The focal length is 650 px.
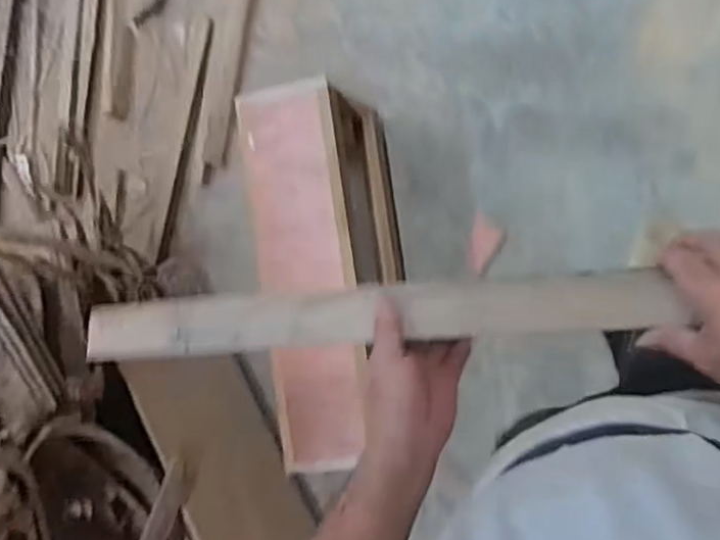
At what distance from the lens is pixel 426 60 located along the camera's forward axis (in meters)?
1.430

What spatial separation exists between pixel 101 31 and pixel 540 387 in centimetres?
136.9

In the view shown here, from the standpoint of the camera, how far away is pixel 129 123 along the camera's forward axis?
67.69 inches

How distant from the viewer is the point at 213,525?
4.347ft

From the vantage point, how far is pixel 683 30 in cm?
120.9

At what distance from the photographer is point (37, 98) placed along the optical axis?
179.9 centimetres

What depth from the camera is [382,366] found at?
548 millimetres

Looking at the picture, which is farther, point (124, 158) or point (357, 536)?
point (124, 158)

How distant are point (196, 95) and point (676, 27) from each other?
1.109 meters

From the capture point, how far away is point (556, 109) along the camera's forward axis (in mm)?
1315

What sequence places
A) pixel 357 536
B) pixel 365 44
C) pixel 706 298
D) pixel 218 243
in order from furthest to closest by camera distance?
pixel 218 243 → pixel 365 44 → pixel 357 536 → pixel 706 298

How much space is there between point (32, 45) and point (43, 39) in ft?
0.124

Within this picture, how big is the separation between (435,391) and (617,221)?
0.877m

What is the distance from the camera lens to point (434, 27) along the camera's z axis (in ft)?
4.696

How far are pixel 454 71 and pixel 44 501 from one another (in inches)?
42.57

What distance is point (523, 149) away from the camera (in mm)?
1351

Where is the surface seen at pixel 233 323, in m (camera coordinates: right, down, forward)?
(-0.113, 0.049, 0.631)

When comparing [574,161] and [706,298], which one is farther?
[574,161]

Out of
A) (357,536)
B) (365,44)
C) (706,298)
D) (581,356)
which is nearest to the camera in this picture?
(706,298)

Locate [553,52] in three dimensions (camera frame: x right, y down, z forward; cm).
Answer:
(40.6, -45.6, 131.2)

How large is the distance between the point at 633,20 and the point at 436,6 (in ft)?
1.418

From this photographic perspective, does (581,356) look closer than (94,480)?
No

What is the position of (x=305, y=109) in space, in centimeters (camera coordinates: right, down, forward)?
(-9.0, -28.5, 117.5)
